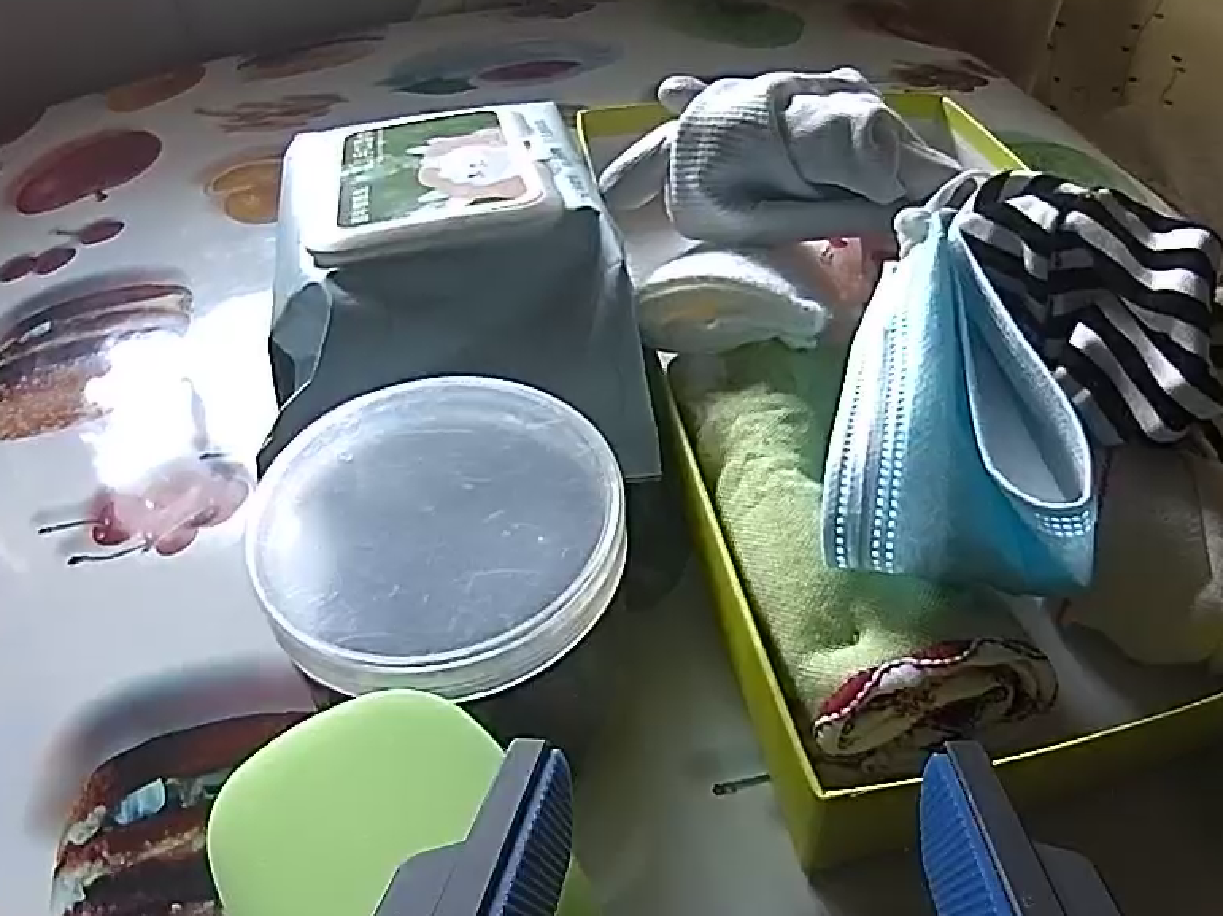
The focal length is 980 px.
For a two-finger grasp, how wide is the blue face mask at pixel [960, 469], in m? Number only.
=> 0.046
